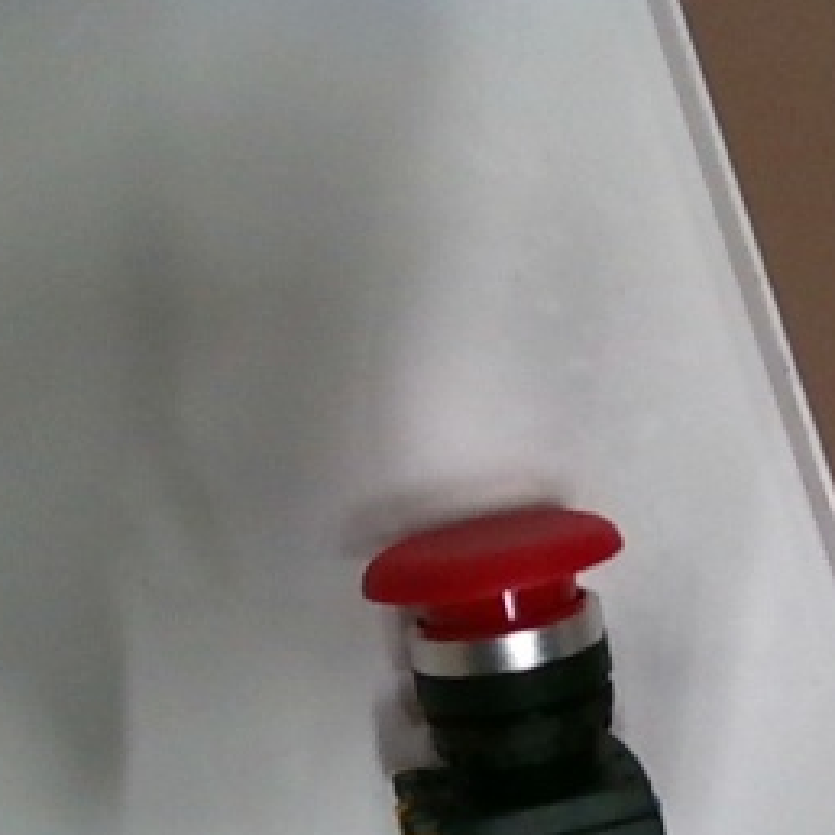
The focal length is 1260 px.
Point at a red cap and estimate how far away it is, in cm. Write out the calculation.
Pixel: (490, 577)
Opposite edges: (375, 599), (616, 551)
Size in the image = √((616 - 375)² + (599 - 551)²) = 246 px
Actual size ≈ 3.7 cm
Distance from the camera = focal length · actual size / size in the image = 1260 · 3.7 / 246 = 19.0 cm
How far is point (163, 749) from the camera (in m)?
0.199
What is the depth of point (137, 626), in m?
0.197
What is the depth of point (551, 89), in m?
0.202
